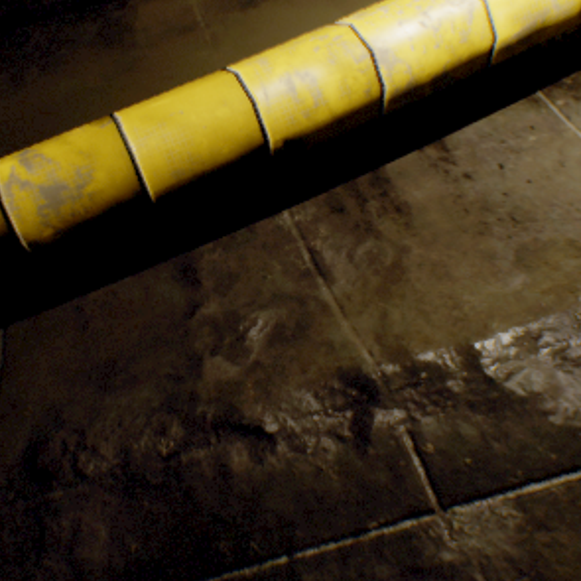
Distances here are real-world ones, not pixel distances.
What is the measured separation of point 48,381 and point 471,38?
203 centimetres

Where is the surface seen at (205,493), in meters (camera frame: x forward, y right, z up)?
(1.83, -0.25, -0.56)

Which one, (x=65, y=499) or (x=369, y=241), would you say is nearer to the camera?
(x=65, y=499)

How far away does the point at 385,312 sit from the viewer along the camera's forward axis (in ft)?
7.29

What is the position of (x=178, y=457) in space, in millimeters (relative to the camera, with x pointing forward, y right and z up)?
(1872, -337, -477)

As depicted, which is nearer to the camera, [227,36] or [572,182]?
[572,182]

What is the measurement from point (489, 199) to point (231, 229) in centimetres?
102

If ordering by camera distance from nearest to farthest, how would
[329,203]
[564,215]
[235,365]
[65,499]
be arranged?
[65,499] < [235,365] < [564,215] < [329,203]

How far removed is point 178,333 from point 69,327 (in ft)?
1.51

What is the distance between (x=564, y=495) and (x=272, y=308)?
100 centimetres

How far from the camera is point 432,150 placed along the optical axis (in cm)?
282

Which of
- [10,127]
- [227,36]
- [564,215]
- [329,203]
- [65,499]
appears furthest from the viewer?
[227,36]

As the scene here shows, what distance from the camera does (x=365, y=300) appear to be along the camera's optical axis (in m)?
2.29

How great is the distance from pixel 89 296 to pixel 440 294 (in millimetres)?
1320

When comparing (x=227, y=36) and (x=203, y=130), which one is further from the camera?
(x=227, y=36)

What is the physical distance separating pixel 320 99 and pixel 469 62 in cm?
65

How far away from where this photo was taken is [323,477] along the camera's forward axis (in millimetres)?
1846

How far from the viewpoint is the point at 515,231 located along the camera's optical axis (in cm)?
247

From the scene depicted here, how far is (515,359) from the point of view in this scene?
6.56 ft

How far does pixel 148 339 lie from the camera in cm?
229

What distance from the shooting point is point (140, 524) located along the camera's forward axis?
1787 millimetres

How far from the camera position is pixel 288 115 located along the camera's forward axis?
2287 millimetres

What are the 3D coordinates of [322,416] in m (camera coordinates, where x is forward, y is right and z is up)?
(1.92, 0.07, -0.35)
